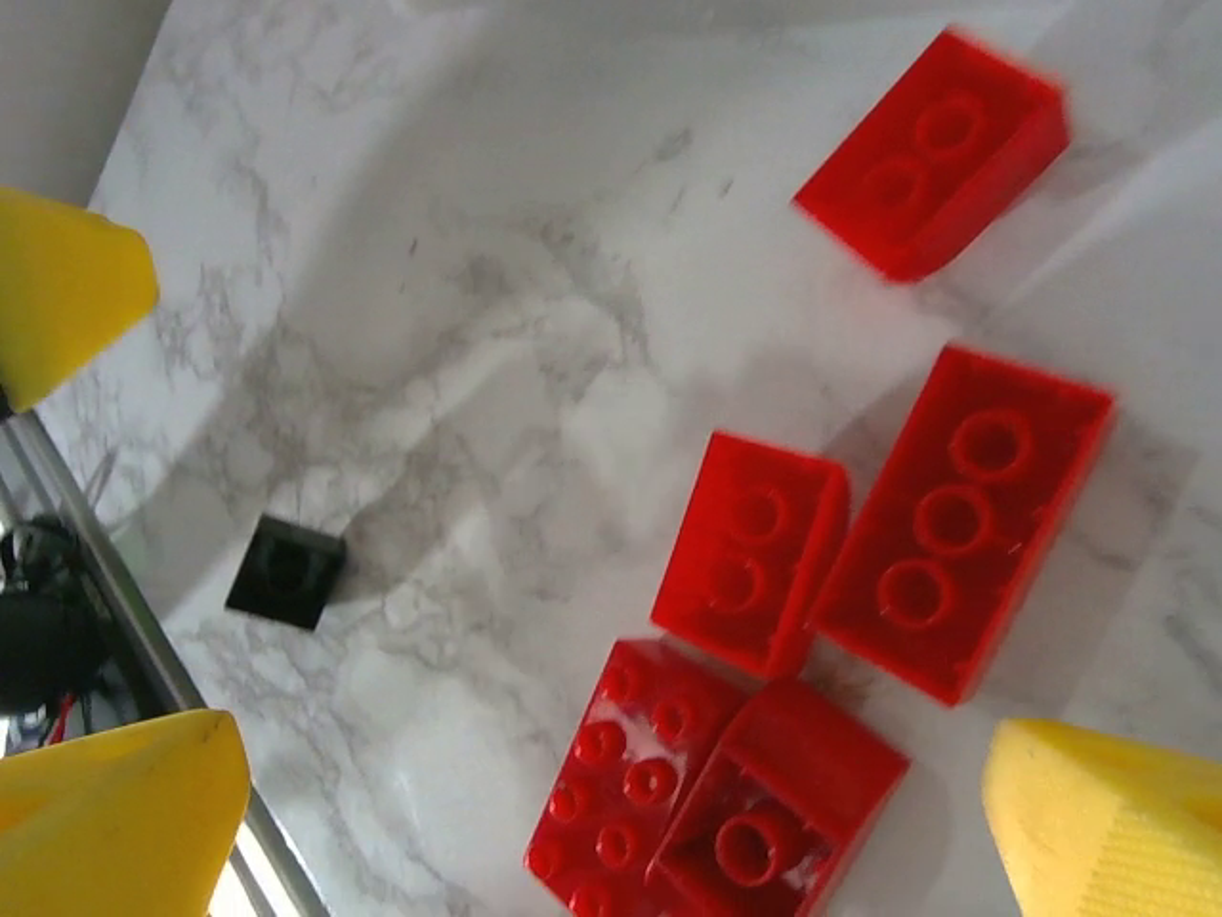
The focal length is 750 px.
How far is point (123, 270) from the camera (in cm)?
13.7
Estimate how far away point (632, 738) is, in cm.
17.4
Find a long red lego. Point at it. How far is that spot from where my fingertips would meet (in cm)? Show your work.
Where the fingertips would meet: pixel (615, 754), depth ~ 9.3 cm
Long red lego: pixel (999, 440), depth ~ 14.3 cm
Ahead = object depth - fingertip depth = 14.3 - 9.3 = 5.0 cm
Right of the fingertips ~ 7.4 cm
Down from the fingertips ~ -4.1 cm
Total distance = sqrt(ahead**2 + right**2 + down**2) = sqrt(5.0**2 + 7.4**2 + (-4.1)**2) = 9.8 cm
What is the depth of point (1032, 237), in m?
0.164
